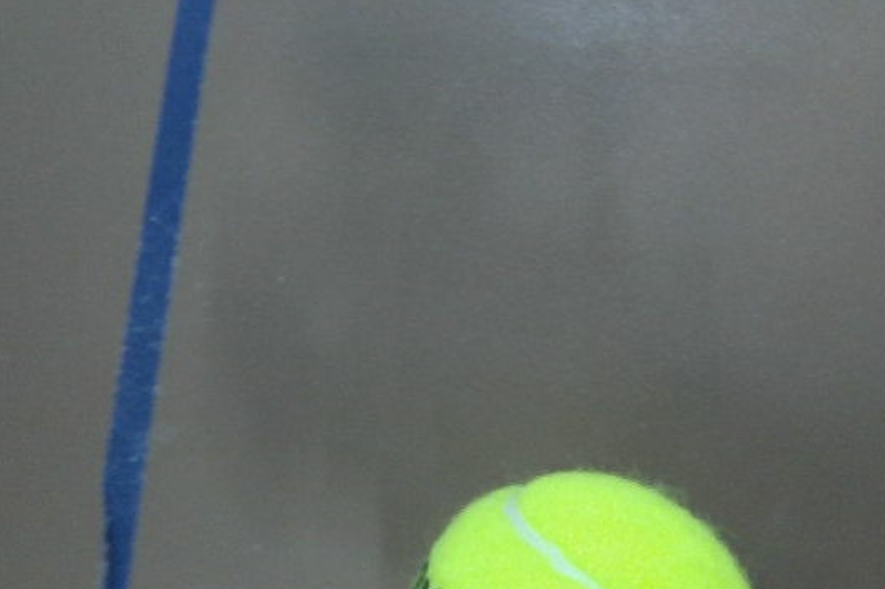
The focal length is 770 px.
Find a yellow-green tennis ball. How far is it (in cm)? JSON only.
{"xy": [578, 559], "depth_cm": 12.9}
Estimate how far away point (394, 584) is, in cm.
20.3
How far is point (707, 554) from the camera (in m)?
0.137
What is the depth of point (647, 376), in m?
0.207
